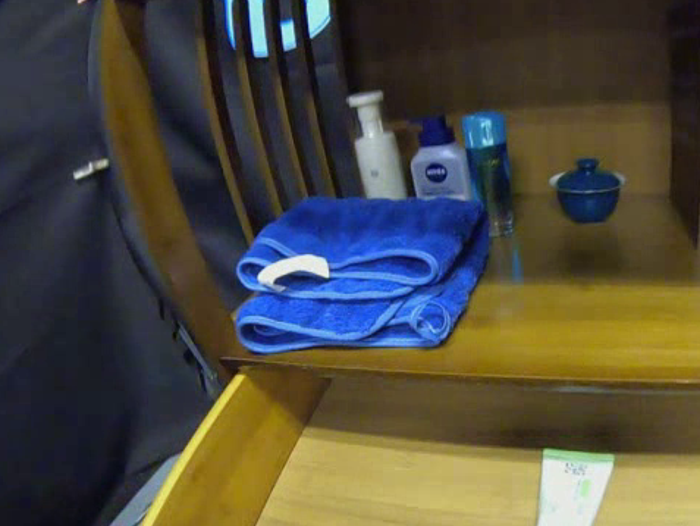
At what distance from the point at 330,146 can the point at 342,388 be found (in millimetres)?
334

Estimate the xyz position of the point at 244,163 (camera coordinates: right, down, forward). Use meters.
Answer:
(-0.111, -0.111, 0.460)

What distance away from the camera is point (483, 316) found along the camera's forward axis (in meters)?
0.337

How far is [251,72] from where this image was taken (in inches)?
16.93

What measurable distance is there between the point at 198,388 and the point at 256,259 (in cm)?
131.3

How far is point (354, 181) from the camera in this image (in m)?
0.586

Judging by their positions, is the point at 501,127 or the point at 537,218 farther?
the point at 537,218

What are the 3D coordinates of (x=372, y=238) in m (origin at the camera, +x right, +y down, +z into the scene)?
(0.016, -0.021, 0.378)

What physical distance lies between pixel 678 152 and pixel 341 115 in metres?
0.393

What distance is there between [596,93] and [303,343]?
0.417 metres

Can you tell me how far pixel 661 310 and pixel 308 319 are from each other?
0.253 meters

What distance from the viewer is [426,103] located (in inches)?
22.18

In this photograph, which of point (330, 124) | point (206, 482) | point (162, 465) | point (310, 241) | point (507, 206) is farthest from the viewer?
point (162, 465)

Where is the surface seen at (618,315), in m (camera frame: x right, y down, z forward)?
(0.182, 0.038, 0.290)

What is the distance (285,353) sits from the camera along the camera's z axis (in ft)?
1.206

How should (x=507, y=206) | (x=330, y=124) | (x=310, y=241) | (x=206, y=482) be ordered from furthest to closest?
1. (x=330, y=124)
2. (x=507, y=206)
3. (x=310, y=241)
4. (x=206, y=482)

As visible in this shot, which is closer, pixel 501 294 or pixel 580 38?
pixel 501 294

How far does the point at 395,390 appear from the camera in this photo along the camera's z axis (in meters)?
0.456

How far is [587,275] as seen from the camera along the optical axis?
35.1 centimetres

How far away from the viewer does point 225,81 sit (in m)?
0.415

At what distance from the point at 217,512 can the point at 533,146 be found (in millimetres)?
531

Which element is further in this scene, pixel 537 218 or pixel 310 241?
pixel 537 218

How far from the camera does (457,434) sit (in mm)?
377
